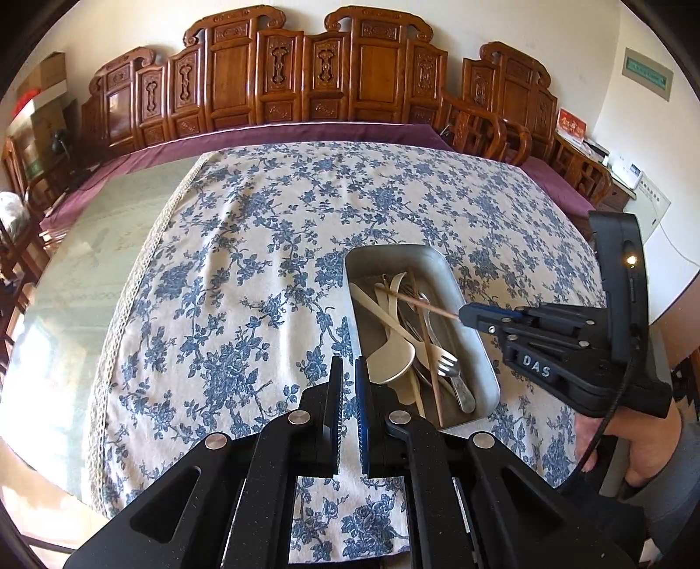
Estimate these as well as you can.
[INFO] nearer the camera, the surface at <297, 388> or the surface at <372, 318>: the surface at <297, 388>
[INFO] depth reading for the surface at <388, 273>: 34.0 cm
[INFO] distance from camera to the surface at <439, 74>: 93.6 cm
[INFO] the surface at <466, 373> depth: 26.3 cm
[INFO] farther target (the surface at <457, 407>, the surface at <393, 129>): the surface at <393, 129>
